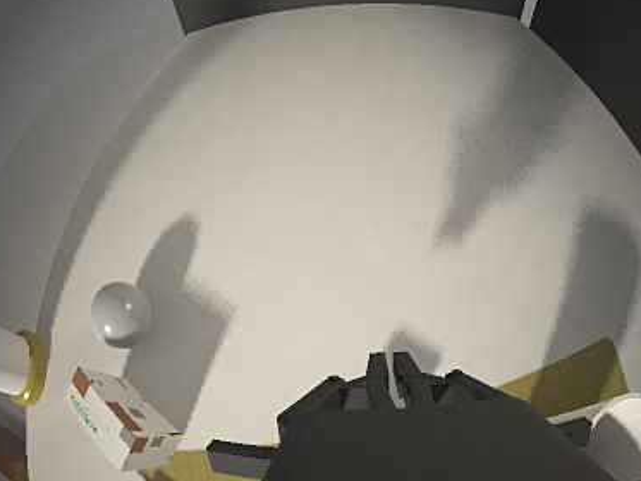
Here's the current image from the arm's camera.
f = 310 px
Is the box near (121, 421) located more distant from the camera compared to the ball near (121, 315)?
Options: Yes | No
No
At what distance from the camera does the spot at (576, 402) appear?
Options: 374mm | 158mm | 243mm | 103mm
158mm
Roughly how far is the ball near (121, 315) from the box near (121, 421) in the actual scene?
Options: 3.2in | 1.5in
3.2in
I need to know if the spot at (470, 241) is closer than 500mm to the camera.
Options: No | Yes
Yes
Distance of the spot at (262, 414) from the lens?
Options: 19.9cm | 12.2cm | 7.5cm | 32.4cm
19.9cm
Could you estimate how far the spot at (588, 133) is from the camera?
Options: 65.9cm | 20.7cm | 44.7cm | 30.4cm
30.4cm
